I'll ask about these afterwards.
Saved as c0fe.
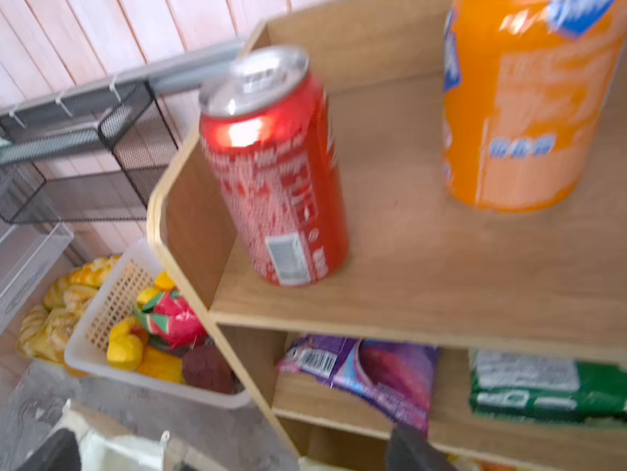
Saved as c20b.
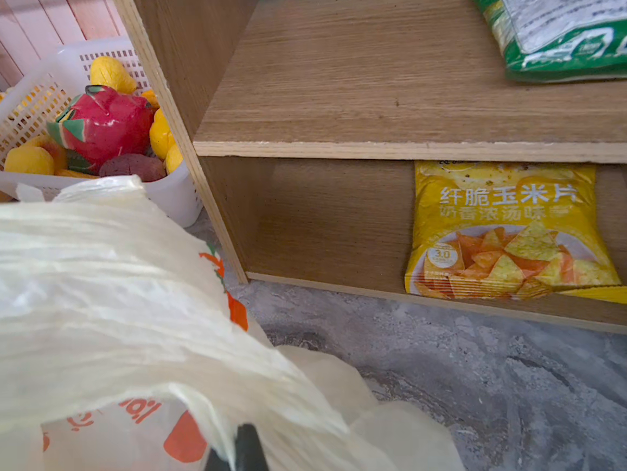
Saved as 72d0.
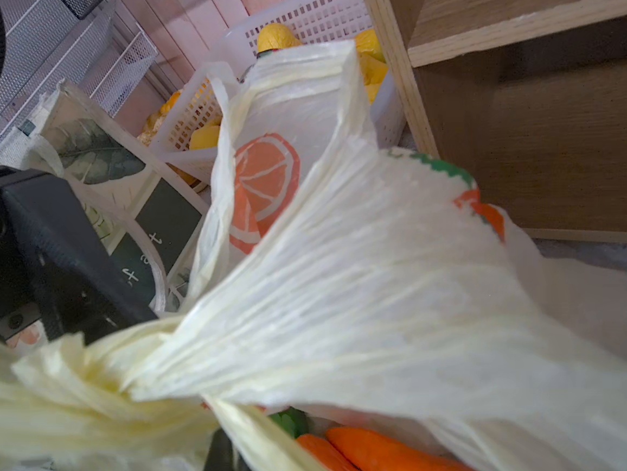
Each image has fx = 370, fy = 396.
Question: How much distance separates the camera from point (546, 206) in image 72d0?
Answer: 11.6 inches

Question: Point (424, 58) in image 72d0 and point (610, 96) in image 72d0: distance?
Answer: 7.6 inches

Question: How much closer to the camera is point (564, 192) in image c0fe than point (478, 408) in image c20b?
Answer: 2.7 inches

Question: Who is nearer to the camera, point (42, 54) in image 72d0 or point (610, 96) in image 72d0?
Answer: Point (610, 96) in image 72d0

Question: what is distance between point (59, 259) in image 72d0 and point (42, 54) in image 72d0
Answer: 22.9 inches

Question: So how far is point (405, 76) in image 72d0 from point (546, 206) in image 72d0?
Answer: 5.9 inches

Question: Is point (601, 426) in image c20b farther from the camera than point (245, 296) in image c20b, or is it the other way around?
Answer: Point (245, 296) in image c20b

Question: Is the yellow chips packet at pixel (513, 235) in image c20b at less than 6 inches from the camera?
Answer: No

